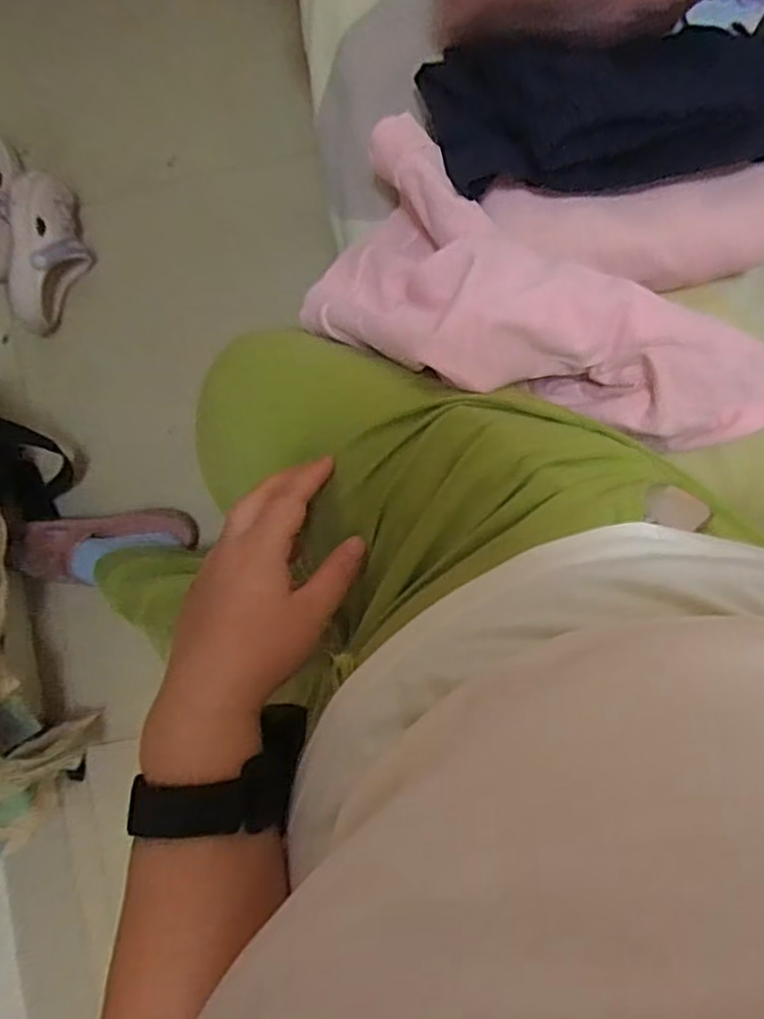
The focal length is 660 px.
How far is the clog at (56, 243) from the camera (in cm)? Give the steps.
Opposite edges: (48, 172), (44, 336)
Real size ≈ 23.1 cm
Apparent size = √((48 - 44)² + (336 - 172)²) = 164 px
Distance = focal length × real size / apparent size = 660 × 23.1 / 164 = 93.0 cm
